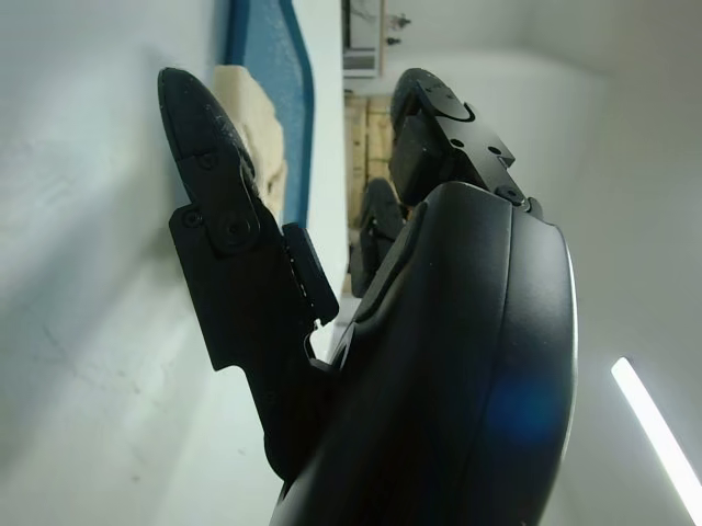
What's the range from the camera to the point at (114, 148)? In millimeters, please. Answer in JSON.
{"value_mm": 118}

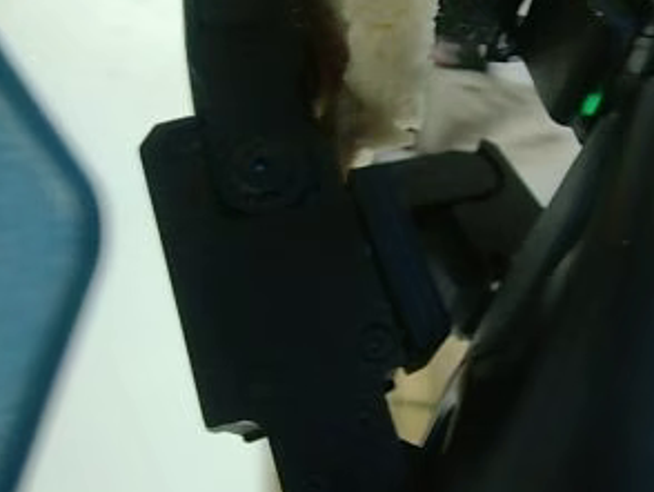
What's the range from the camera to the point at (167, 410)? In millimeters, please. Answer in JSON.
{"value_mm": 471}

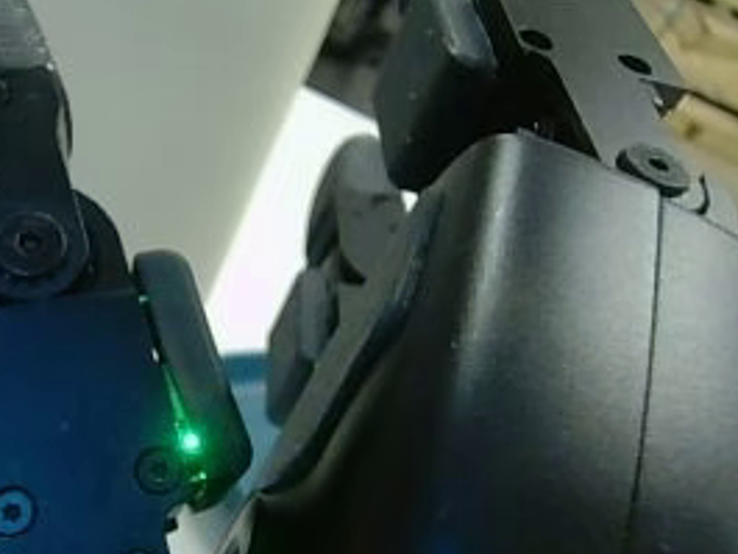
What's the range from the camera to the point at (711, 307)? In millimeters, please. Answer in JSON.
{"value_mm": 75}

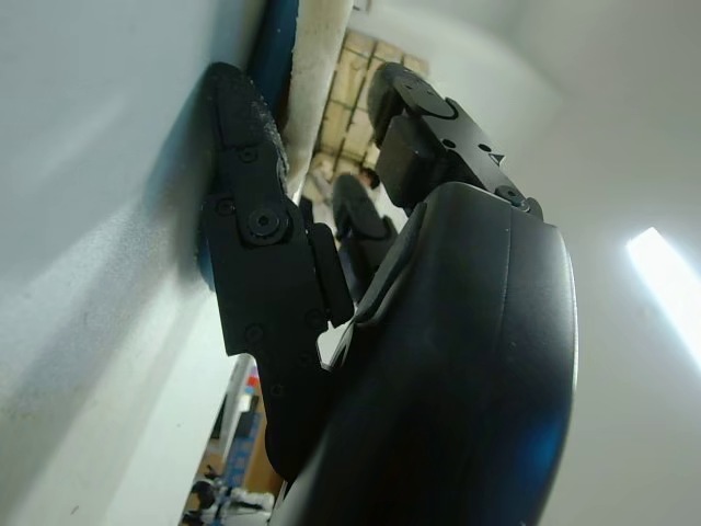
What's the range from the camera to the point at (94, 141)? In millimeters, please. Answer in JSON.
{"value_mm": 59}

